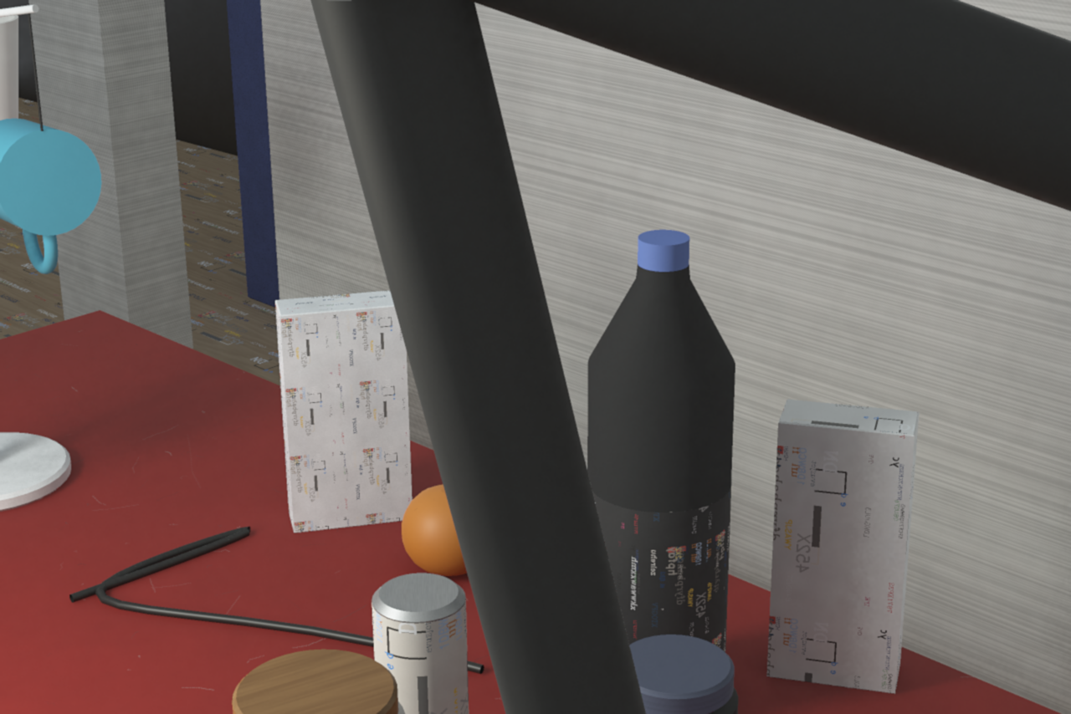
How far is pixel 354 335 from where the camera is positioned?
1.34 m

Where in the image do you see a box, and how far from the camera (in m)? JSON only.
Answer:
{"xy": [841, 543], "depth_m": 1.137}

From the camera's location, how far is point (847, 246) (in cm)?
145.9

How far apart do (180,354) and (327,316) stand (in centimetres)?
45.1

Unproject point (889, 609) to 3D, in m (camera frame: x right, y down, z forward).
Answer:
(0.224, 0.160, 1.144)

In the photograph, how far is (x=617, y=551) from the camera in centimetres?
108.6

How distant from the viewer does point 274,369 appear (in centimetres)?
349.7

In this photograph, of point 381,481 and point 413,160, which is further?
point 381,481

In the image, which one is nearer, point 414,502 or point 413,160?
point 413,160

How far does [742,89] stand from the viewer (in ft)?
1.88

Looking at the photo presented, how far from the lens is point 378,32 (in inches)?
21.85

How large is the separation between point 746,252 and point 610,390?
0.51 meters

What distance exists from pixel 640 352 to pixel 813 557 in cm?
20.2

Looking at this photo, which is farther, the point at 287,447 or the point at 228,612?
the point at 287,447

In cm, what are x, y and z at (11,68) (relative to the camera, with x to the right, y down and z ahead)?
(-42.8, -23.6, 147.7)

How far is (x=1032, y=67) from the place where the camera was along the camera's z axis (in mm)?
560

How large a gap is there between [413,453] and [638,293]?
50.9 cm

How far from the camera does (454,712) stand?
3.380ft
